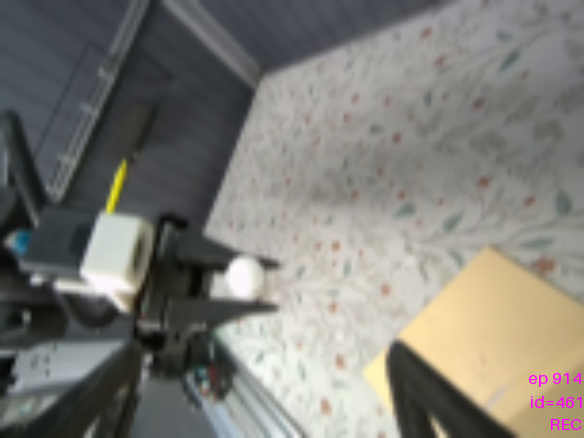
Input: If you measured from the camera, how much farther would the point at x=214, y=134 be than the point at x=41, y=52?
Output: 321mm farther.
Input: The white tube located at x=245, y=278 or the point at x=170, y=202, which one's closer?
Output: Going with the white tube located at x=245, y=278.
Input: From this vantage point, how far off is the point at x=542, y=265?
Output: About 291mm.
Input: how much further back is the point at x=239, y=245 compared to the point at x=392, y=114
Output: 162mm, approximately.
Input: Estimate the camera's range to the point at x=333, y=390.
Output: Maybe 379mm.
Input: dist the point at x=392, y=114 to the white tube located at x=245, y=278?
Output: Roughly 424mm.
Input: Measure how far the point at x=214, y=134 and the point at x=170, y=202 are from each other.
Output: Just about 258mm.
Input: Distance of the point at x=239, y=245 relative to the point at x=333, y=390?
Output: I'd say 356mm.
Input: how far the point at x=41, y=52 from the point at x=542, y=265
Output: roughly 922mm
